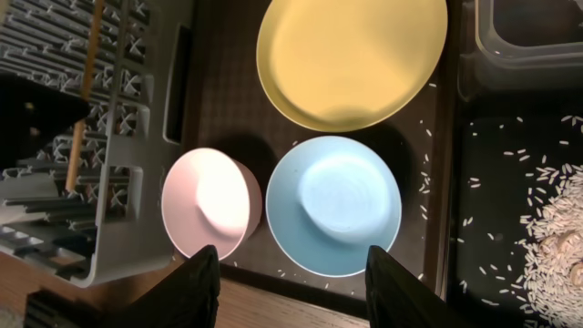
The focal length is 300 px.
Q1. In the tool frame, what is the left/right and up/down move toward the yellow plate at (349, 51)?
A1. Right: 2.3 inches; up: 2.0 inches.

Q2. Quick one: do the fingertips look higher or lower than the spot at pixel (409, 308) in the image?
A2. Higher.

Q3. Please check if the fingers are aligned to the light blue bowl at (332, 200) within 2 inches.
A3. Nope

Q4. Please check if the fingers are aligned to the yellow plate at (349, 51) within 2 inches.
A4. Nope

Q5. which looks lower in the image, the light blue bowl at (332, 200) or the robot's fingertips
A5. The robot's fingertips.

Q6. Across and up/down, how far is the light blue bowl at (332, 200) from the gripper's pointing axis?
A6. Right: 1.7 inches; down: 3.4 inches.

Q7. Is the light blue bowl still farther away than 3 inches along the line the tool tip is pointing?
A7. Yep

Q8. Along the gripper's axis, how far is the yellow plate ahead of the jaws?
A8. Approx. 9.7 inches.

